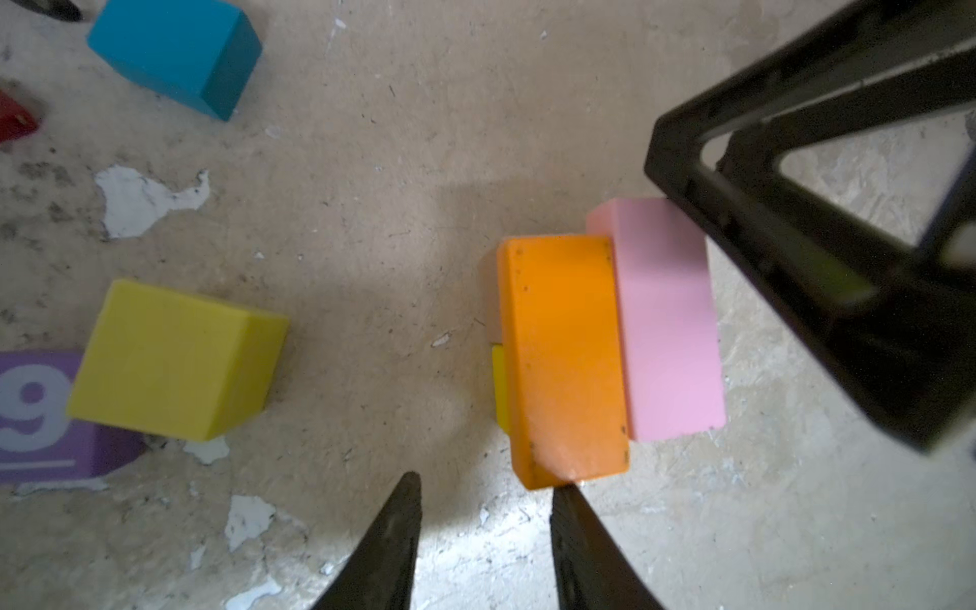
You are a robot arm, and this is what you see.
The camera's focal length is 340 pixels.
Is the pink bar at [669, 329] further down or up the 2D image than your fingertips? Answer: up
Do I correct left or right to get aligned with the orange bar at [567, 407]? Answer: right
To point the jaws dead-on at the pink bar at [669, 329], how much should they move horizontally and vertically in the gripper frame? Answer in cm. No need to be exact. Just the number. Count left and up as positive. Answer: (-5, 4)
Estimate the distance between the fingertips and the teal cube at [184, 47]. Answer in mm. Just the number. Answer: 146
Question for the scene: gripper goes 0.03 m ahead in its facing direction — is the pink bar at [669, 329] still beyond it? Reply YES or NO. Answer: NO
